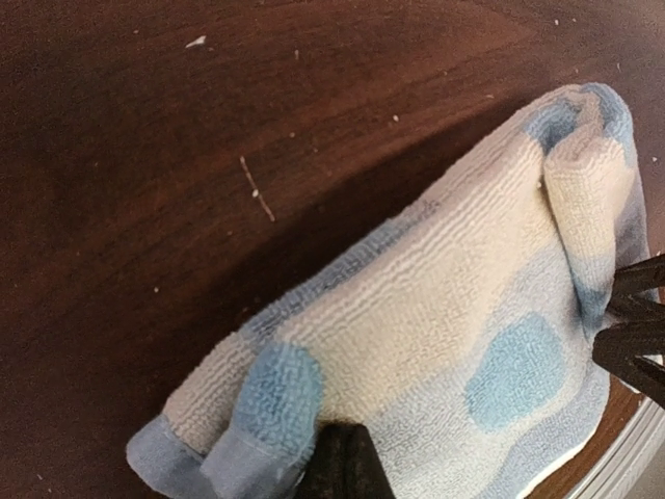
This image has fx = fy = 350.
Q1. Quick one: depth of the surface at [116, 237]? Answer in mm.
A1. 74 millimetres

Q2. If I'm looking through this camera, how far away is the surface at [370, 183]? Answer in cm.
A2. 9.5 centimetres

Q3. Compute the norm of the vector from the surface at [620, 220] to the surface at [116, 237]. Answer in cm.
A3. 16.8 centimetres

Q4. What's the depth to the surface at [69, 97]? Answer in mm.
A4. 65 millimetres

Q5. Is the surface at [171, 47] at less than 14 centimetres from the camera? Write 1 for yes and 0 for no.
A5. 1

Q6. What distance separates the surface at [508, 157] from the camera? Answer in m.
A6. 0.087 metres

